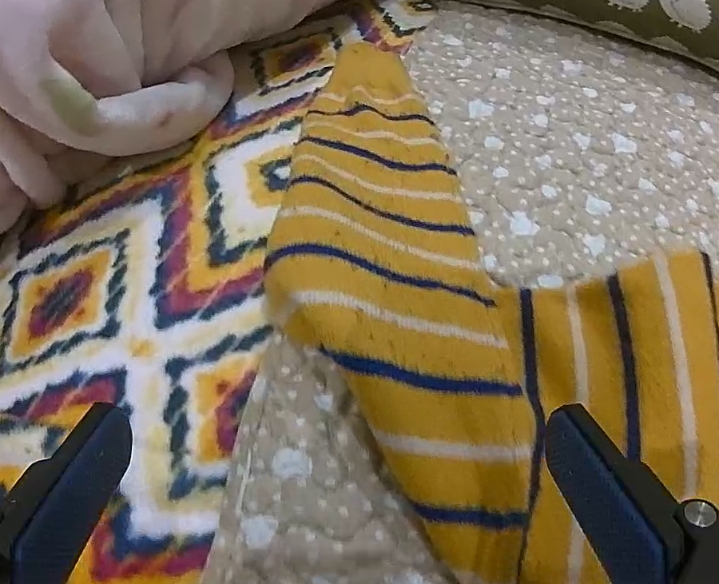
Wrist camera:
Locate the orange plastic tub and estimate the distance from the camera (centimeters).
This photo doesn't show any orange plastic tub.

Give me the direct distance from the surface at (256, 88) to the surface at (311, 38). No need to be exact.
Around 8 cm, point to point.

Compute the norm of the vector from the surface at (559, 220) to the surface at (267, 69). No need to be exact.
Roughly 25 cm.

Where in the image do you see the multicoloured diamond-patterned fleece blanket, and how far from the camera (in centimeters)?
(88, 303), 22 cm

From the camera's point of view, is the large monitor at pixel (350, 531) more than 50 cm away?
I can't find the large monitor in this picture.

